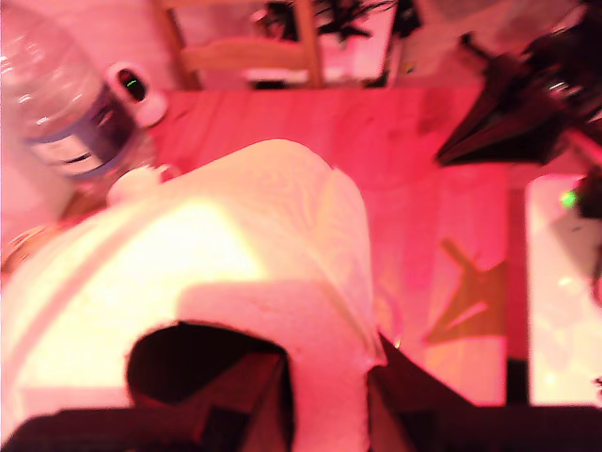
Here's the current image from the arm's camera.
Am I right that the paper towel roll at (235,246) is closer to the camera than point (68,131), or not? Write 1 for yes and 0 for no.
1
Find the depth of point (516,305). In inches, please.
The estimated depth of point (516,305) from the camera is 20.5in.
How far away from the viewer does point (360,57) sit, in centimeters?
From the lens, point (360,57) is about 135.6cm away.
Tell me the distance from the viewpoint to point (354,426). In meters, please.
The depth of point (354,426) is 0.104m.
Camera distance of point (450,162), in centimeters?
Point (450,162) is at a depth of 31.6cm.
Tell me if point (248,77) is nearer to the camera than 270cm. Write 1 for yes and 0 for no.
1
